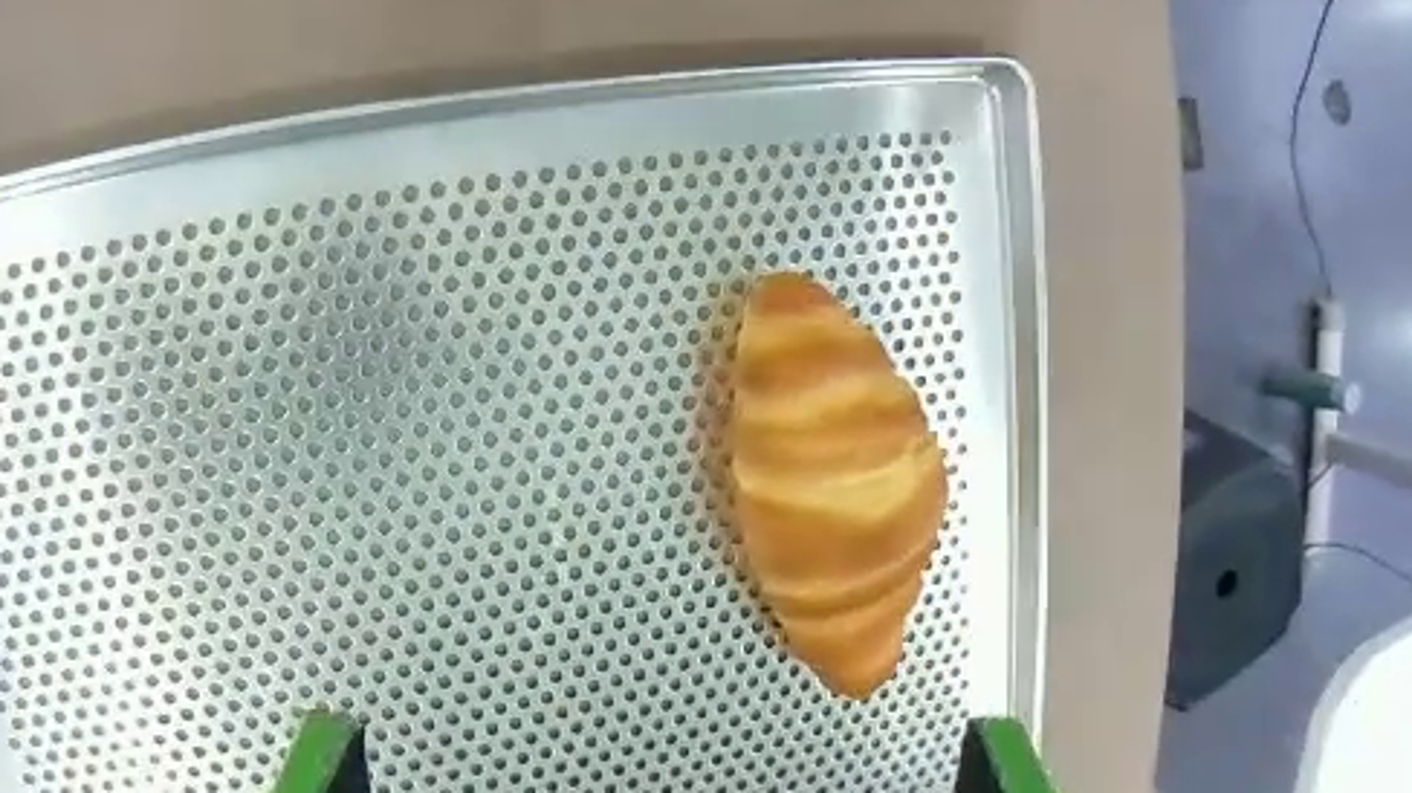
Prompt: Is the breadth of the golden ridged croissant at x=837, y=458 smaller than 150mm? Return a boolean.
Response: True

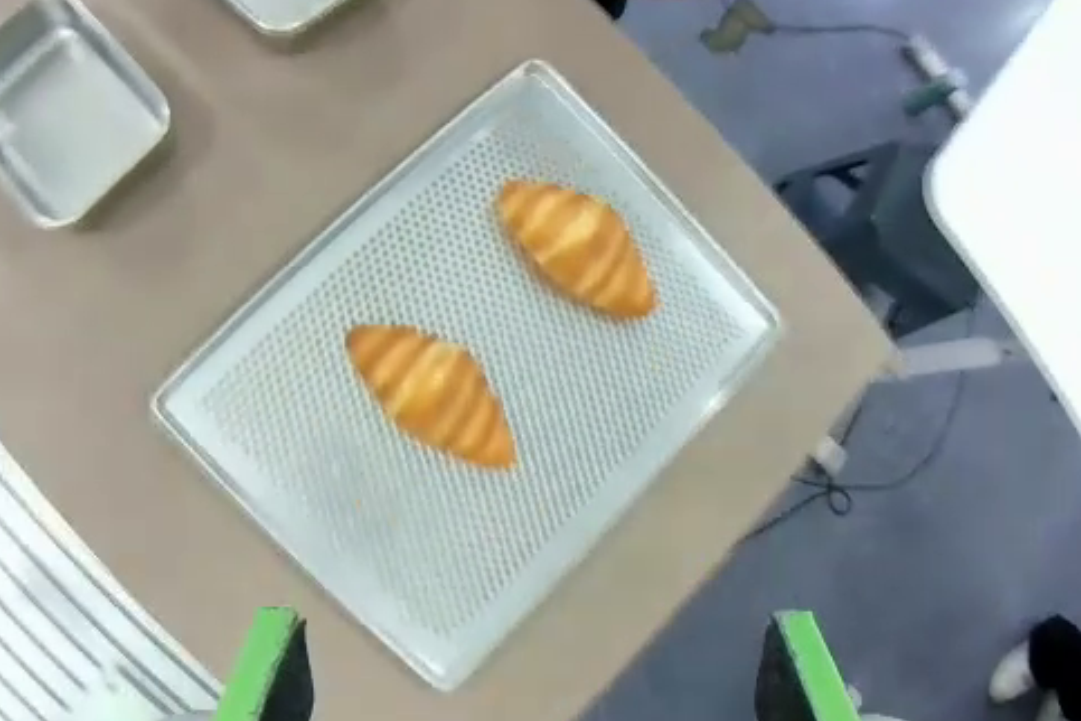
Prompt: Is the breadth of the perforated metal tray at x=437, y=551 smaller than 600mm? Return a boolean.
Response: True

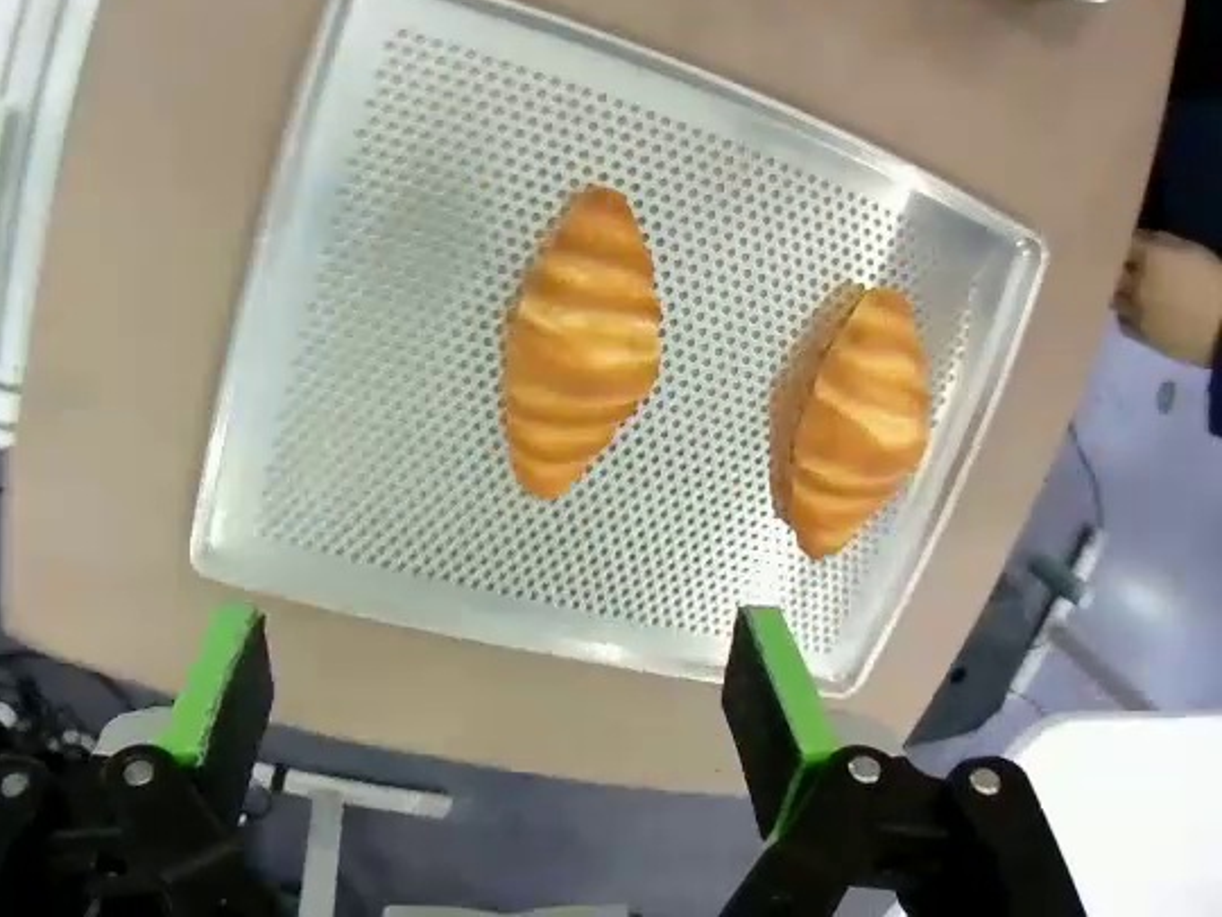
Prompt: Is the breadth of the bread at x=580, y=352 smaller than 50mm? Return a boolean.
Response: False

